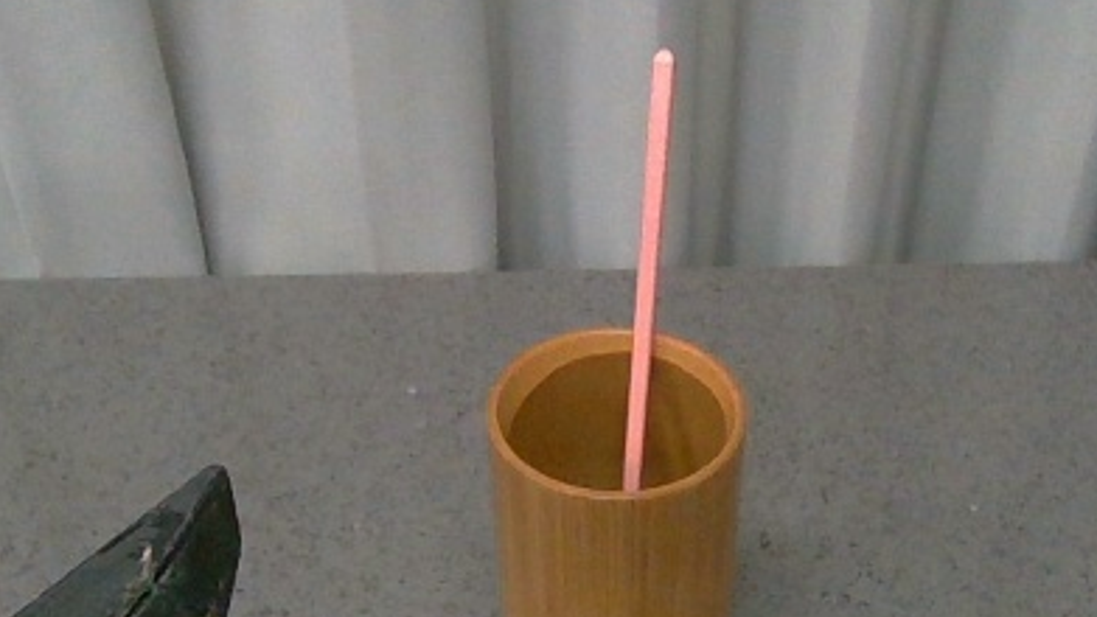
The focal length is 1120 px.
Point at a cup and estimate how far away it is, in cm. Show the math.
Position in the image: (618, 581)
Opposite edges: (500, 546), (733, 546)
Span in pixels = 733 − 500 = 233 px
Real span ≈ 7.1 cm
Depth = focal length × real span / span in pixels = 1120 × 7.1 / 233 = 34.1 cm
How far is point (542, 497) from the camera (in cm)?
32.0
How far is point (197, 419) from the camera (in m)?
0.536
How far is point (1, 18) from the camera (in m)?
0.551
